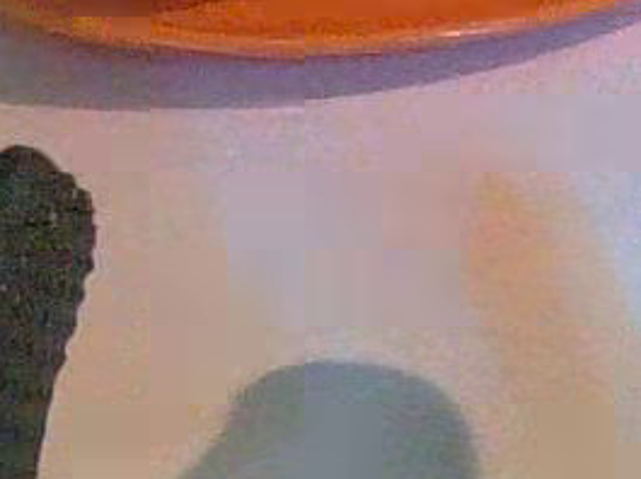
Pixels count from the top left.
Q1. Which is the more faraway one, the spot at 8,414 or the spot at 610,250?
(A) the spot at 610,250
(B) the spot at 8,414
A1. A

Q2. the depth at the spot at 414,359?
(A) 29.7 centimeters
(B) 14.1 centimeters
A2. B

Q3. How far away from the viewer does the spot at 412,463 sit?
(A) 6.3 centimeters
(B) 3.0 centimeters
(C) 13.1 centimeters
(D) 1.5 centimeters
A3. C

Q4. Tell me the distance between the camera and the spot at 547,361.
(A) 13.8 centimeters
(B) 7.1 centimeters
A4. A

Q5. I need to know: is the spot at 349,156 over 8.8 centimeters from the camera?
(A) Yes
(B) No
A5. A

